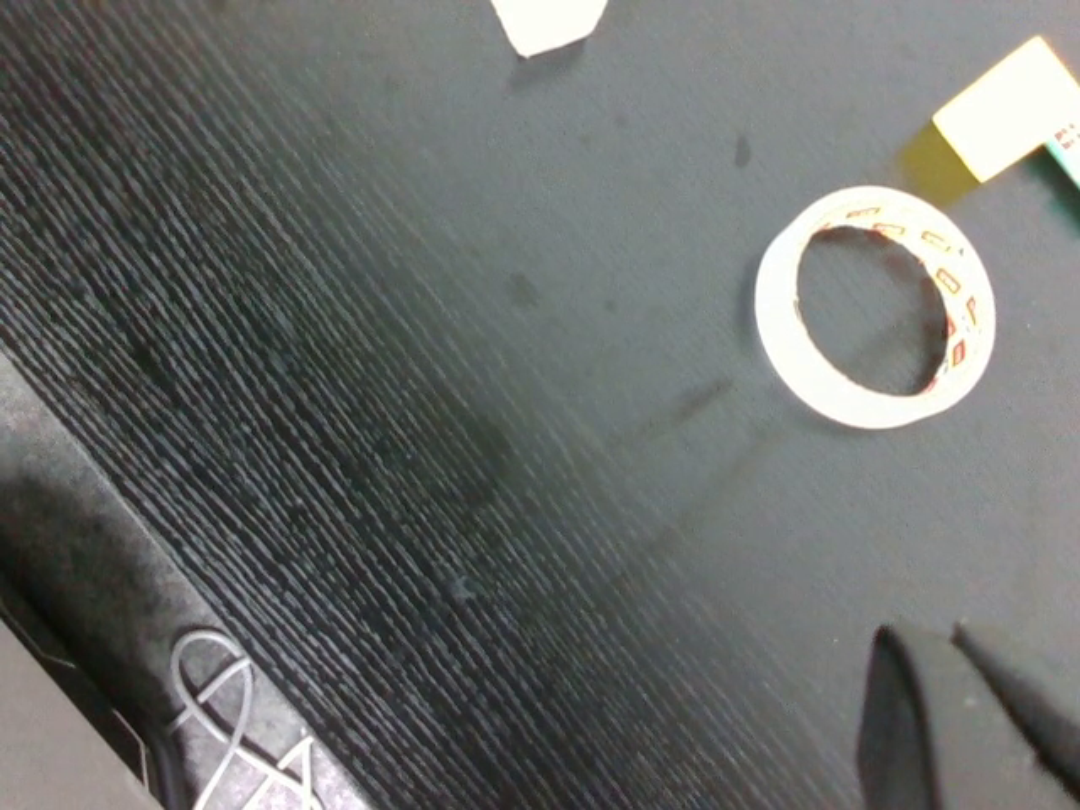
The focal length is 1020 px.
The true width of the white tape roll at [890, 211] is 10 centimetres.
